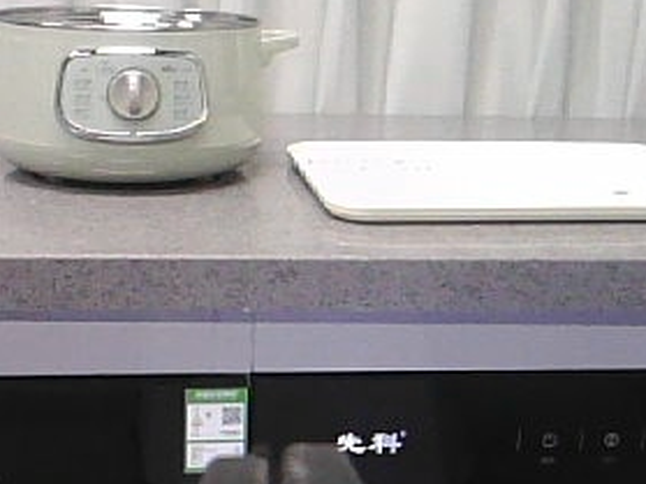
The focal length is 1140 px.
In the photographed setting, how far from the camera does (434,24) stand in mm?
1365

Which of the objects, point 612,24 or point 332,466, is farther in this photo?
point 612,24

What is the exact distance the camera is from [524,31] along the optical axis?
1399 millimetres

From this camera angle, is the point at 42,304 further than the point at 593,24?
No

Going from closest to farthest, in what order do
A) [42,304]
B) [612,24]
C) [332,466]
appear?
[332,466] < [42,304] < [612,24]

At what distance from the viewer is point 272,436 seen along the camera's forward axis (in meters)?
0.812

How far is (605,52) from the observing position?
142.3 cm

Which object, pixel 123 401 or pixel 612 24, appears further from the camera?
pixel 612 24

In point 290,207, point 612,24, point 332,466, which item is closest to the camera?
point 332,466

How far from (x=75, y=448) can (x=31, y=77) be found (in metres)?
0.301

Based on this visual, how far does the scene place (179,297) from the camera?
2.500 feet

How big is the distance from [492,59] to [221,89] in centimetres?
56.9

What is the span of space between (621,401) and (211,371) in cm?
29.8

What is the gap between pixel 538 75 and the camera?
1403 millimetres

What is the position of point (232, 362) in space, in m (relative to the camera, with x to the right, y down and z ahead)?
(-0.063, 0.084, 0.790)

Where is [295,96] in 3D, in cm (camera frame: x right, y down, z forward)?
(-3.5, -17.6, 138.2)

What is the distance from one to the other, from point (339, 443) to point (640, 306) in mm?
231

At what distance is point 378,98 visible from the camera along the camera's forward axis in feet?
4.575

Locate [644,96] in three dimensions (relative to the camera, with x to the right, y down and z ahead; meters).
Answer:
(0.392, -0.178, 1.429)

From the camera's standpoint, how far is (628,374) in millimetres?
837

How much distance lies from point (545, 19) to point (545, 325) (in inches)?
26.22

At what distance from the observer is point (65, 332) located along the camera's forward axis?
2.505 ft

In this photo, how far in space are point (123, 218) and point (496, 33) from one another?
704 millimetres
